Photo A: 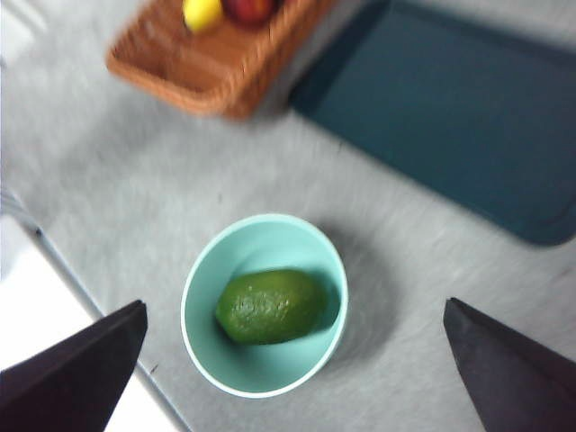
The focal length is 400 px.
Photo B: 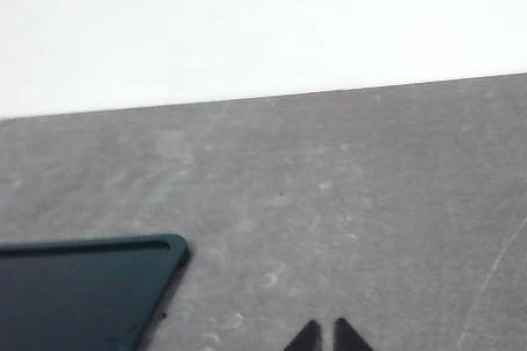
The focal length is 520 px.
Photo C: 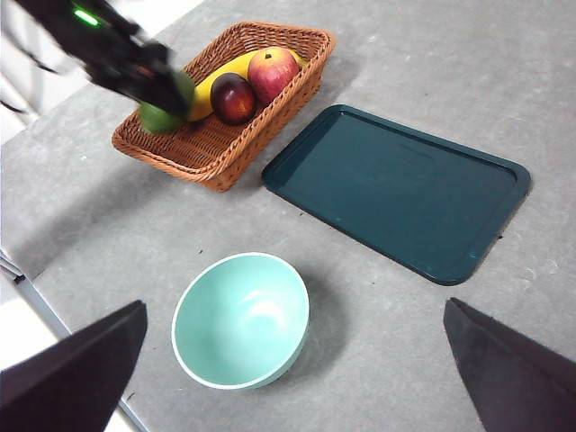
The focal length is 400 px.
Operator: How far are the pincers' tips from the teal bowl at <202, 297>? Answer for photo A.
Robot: 18.7 centimetres.
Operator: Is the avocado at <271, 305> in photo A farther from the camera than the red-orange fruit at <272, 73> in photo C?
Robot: No.
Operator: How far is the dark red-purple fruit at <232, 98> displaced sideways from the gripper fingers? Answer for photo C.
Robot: Left by 8.1 centimetres.
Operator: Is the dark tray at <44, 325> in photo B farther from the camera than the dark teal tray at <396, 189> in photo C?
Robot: No.
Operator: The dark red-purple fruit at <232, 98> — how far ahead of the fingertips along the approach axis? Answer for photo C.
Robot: 43.9 centimetres.
